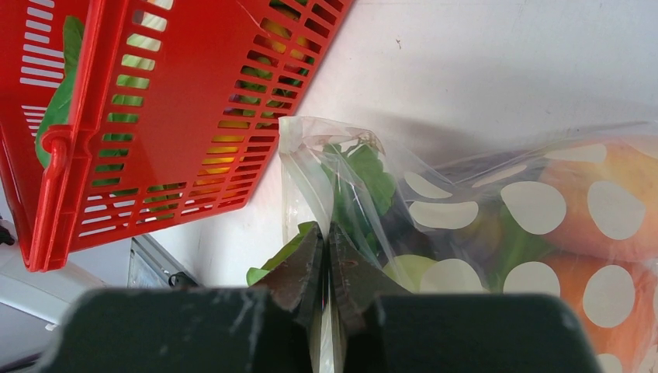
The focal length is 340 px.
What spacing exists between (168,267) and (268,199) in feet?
1.026

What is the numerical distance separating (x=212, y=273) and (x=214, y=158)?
0.853 feet

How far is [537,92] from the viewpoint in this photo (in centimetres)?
25.5

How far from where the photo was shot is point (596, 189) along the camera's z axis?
223 mm

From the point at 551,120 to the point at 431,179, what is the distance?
0.325 ft

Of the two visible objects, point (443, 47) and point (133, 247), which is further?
point (133, 247)

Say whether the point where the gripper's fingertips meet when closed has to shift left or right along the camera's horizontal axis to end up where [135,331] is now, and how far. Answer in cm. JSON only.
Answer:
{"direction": "left", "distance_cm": 1.7}

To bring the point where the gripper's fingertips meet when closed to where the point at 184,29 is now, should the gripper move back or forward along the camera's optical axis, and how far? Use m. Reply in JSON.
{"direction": "forward", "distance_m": 0.091}

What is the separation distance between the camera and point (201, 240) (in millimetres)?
556

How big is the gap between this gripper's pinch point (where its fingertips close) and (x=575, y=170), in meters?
0.192

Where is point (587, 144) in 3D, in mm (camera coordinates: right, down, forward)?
(181, -32, 233)

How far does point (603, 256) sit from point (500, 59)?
0.539ft

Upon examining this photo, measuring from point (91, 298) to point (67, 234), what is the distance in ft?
1.054

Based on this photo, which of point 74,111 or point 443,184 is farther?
point 443,184

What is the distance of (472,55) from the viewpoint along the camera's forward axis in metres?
0.282

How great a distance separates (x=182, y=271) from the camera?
599mm

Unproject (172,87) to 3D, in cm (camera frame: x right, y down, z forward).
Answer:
(-12.5, -8.1, 26.4)

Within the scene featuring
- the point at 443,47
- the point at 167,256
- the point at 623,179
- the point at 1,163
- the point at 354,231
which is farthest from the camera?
the point at 167,256

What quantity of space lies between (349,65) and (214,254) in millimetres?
359

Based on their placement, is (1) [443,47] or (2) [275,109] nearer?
(1) [443,47]

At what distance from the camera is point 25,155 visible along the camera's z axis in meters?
0.371

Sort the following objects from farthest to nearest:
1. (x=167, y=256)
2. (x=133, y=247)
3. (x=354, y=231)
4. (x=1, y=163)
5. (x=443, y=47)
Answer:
1. (x=133, y=247)
2. (x=167, y=256)
3. (x=1, y=163)
4. (x=443, y=47)
5. (x=354, y=231)

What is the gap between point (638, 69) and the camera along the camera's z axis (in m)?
0.220

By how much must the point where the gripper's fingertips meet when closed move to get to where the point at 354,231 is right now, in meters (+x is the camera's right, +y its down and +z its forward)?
(0.013, 0.001, 0.001)

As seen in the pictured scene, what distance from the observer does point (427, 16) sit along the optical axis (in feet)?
1.000

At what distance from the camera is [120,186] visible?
0.964 ft

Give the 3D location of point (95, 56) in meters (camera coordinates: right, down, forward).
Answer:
(-0.145, -0.082, 0.204)
